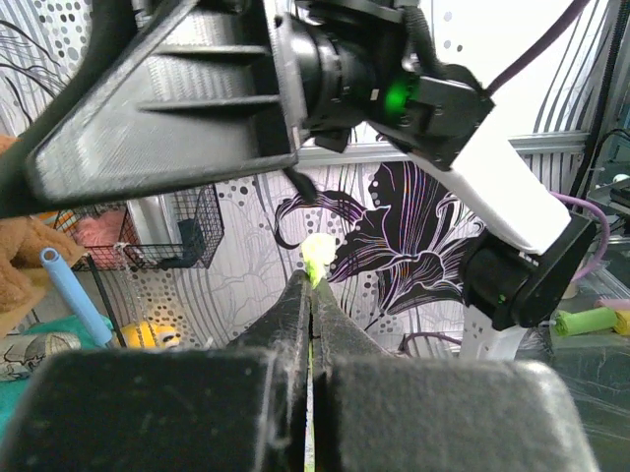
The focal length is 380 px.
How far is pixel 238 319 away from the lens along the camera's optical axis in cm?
91.1

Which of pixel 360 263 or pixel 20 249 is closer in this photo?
pixel 20 249

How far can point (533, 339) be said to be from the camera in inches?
34.64

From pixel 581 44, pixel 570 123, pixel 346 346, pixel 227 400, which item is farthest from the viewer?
pixel 570 123

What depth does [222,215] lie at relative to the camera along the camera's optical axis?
0.77 meters

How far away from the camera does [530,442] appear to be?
0.100 ft

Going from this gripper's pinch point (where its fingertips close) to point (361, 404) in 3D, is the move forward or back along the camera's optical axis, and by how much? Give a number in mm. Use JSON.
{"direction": "back", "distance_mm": 117}

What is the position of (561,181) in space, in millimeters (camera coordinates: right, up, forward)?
(461, 114, 710)

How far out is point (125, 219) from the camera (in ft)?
2.00

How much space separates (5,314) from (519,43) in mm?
806

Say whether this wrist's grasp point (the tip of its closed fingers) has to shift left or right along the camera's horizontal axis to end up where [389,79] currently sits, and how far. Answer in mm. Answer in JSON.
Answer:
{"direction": "right", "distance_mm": 40}

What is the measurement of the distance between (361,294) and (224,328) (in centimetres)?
34.4

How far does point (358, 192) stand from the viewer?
73.7 centimetres

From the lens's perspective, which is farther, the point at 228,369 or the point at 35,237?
the point at 35,237

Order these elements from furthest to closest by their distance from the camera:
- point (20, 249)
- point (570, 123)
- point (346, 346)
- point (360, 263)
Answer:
1. point (360, 263)
2. point (570, 123)
3. point (20, 249)
4. point (346, 346)

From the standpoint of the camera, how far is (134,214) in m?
0.60

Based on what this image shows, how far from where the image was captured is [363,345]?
8.1 cm

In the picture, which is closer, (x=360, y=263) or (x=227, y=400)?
(x=227, y=400)

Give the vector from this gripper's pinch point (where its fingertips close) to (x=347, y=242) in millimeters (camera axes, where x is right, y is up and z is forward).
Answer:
(69, 15, 646)

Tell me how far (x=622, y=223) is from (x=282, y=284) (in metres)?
0.66

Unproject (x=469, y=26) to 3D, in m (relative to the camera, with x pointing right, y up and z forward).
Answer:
(0.238, 0.335, 0.586)

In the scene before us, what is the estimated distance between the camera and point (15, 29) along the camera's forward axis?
0.61 meters

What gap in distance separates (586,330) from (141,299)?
1.04 m

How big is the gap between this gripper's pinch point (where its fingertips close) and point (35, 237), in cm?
52.3

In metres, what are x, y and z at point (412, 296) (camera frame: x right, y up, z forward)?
(0.219, -0.122, 0.860)

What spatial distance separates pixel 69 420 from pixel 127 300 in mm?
933

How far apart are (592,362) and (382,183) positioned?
590 mm
